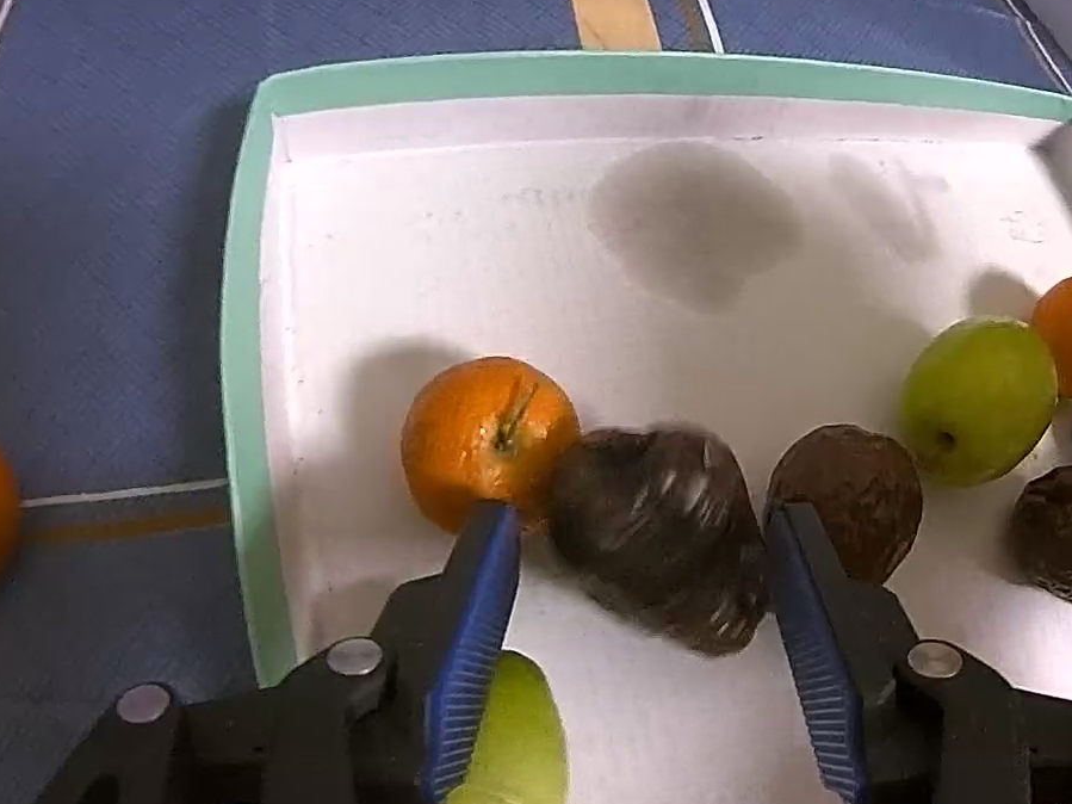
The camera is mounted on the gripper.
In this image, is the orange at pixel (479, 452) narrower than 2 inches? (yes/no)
yes
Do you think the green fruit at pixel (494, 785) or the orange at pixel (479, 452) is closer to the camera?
the green fruit
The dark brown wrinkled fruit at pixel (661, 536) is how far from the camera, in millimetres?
about 118 millimetres
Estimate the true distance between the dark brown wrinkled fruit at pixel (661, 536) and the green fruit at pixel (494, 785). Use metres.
about 0.051 metres
